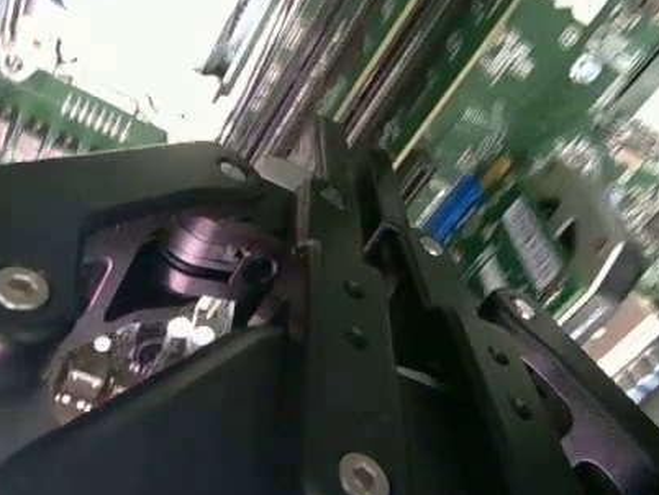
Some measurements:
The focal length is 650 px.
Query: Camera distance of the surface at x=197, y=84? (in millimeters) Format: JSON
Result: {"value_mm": 187}
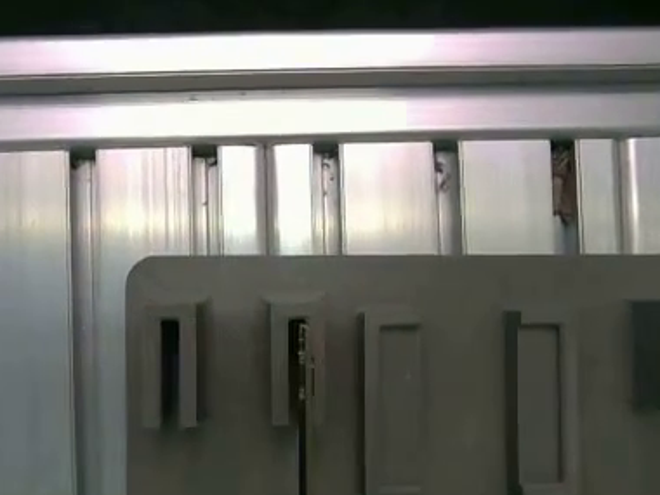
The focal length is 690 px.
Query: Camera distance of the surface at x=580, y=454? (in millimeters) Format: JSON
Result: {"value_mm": 223}
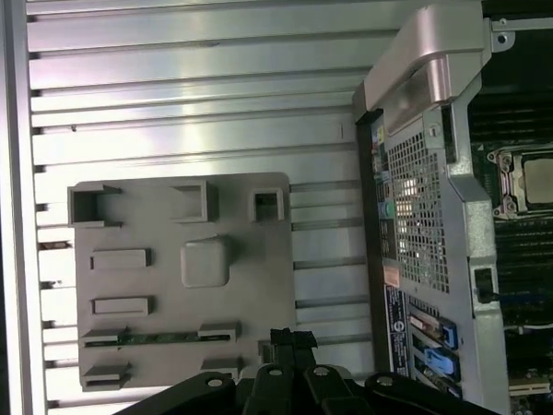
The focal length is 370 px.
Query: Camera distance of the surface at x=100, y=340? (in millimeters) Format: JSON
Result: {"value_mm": 334}
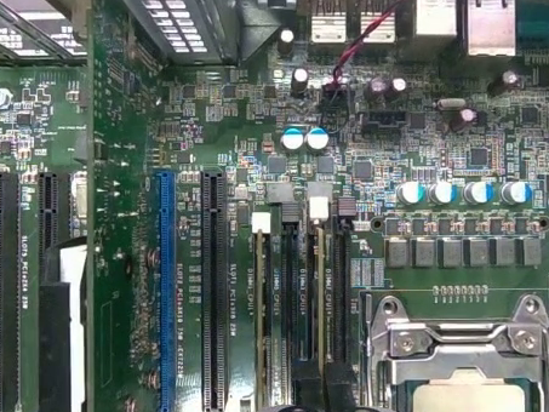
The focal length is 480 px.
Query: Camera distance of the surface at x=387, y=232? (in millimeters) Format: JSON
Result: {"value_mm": 186}
